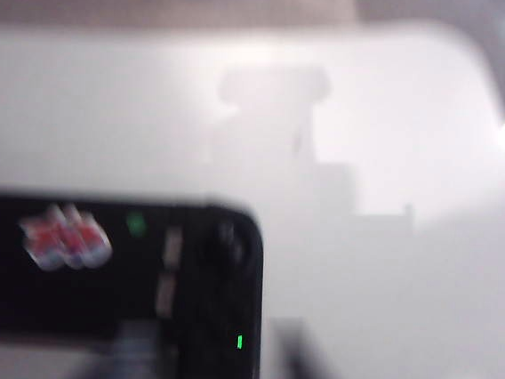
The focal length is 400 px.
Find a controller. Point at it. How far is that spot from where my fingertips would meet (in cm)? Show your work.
Where the fingertips would meet: pixel (209, 322), depth ≈ 9.6 cm
Controller: pixel (52, 268), depth ≈ 22.1 cm
Ahead = object depth − fingertip depth = 22.1 − 9.6 = 12.5 cm
Right of the fingertips ≈ -9.7 cm
Down from the fingertips ≈ 1.9 cm
Total distance = √(ahead² + right² + down²) = √(12.5² + (-9.7)² + 1.9²) = 15.9 cm
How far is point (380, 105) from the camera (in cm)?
31.5
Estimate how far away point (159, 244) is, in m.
0.23
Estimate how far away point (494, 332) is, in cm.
23.3
